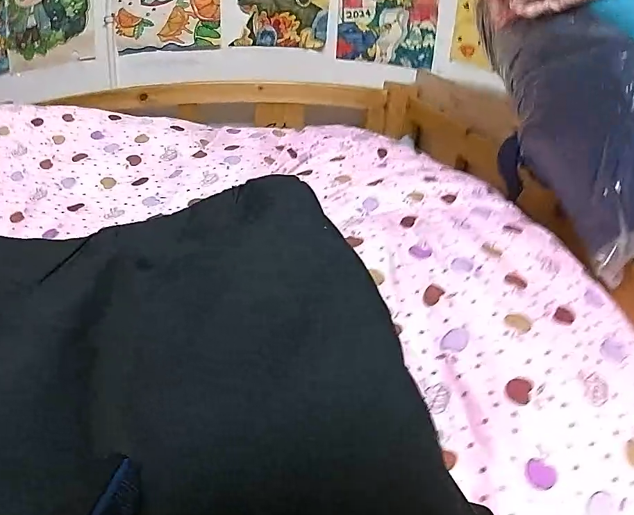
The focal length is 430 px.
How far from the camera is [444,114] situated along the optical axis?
2.704 ft

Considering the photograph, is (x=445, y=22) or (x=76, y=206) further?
(x=445, y=22)

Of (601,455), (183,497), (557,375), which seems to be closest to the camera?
(183,497)

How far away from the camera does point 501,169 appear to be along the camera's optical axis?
1.651 ft

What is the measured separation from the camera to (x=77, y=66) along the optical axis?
0.88 m

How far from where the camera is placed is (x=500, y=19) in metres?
0.43

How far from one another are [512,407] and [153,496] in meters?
0.20

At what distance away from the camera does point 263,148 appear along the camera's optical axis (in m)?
0.54

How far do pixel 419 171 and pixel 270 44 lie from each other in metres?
0.64

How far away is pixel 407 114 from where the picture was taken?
983 mm

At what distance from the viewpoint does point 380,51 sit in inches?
39.02

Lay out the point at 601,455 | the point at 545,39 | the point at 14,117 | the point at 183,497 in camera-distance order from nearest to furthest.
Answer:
1. the point at 183,497
2. the point at 601,455
3. the point at 545,39
4. the point at 14,117

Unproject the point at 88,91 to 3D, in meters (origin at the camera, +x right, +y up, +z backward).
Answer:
(-0.549, 0.450, -0.921)

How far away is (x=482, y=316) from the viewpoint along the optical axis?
281 mm

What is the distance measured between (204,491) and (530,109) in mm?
481

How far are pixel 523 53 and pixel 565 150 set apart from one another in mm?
134

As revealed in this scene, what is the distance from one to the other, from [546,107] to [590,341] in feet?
0.85

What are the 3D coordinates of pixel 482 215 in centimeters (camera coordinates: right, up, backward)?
(16.8, 4.8, -41.5)

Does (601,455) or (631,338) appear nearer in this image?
(601,455)

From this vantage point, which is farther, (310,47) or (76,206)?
(310,47)

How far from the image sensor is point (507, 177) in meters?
0.49

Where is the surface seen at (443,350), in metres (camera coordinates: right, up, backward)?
(0.080, -0.055, -0.256)

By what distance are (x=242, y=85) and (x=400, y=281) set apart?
793 millimetres
